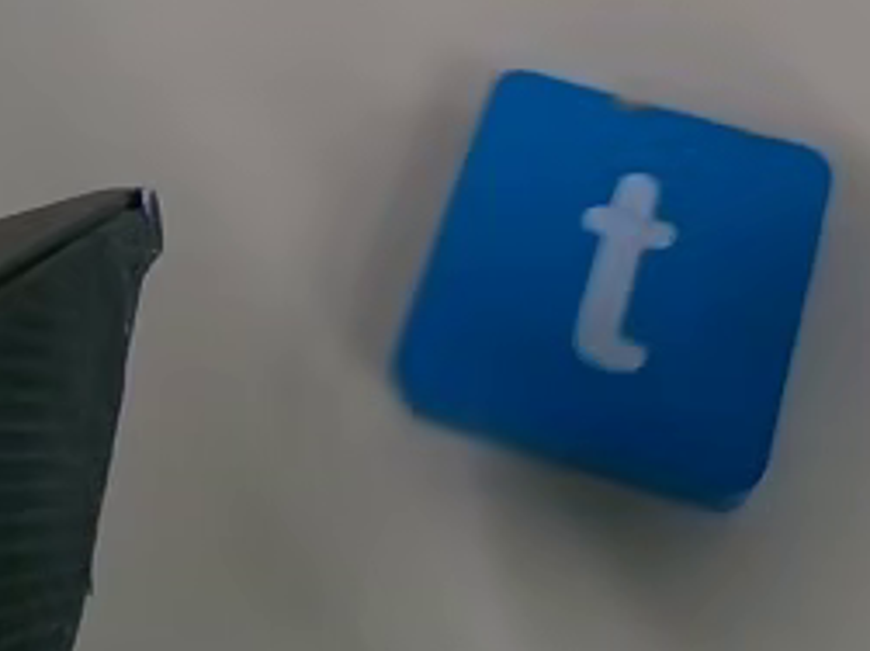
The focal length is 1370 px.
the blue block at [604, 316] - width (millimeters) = 33
